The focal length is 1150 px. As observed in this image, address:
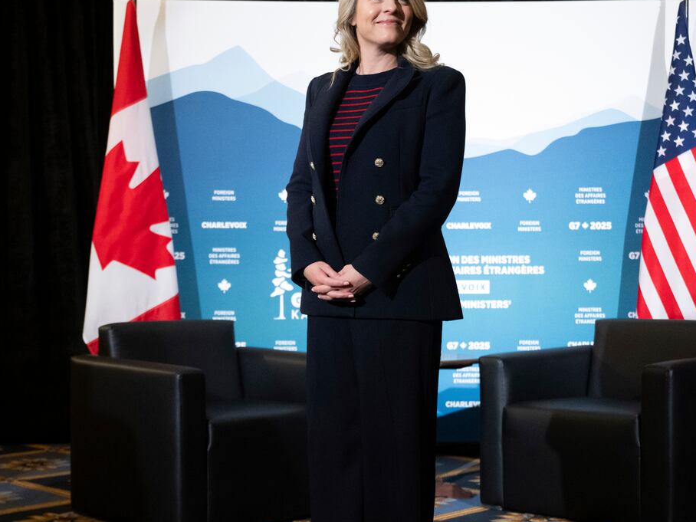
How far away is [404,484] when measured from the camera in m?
2.46

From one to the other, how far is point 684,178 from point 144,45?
276cm

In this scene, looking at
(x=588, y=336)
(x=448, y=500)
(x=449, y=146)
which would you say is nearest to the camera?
(x=449, y=146)

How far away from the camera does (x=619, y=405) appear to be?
418cm

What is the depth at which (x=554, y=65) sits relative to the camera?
19.0ft

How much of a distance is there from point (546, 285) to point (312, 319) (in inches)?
132

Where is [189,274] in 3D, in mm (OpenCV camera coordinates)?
(-810, 67, 5898)

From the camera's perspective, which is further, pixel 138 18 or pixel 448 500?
pixel 138 18

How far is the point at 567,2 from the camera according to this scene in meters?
5.79

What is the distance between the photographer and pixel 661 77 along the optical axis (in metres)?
5.79

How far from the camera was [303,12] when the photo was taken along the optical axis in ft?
19.2

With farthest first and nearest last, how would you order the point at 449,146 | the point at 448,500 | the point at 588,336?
1. the point at 588,336
2. the point at 448,500
3. the point at 449,146

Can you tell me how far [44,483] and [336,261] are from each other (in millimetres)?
2876

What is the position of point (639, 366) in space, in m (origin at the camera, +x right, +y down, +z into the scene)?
(1.15, 0.42, 4.47)

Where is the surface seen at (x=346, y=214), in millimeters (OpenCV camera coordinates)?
(-2, -101, 2492)

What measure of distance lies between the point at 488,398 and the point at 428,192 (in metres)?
2.06

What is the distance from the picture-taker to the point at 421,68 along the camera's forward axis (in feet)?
8.22

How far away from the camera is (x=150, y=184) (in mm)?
5616

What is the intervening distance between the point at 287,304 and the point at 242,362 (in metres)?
1.26

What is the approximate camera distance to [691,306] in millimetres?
5291

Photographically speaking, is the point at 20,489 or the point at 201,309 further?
the point at 201,309

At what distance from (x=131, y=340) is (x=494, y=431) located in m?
1.44

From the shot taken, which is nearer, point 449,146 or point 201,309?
point 449,146
